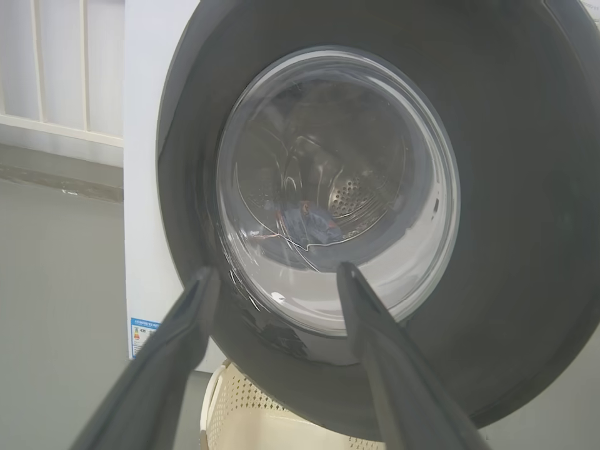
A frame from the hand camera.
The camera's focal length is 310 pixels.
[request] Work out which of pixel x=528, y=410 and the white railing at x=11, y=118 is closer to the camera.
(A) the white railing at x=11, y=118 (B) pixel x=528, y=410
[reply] B
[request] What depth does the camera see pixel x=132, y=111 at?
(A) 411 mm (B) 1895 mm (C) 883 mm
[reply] A
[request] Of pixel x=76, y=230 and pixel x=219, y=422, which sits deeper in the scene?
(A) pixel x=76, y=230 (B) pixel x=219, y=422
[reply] A
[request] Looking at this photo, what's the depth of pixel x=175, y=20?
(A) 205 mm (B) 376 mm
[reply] B
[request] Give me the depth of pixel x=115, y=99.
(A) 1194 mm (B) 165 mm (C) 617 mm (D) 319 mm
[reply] A
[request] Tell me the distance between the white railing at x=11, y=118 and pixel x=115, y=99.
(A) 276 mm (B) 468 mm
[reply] B
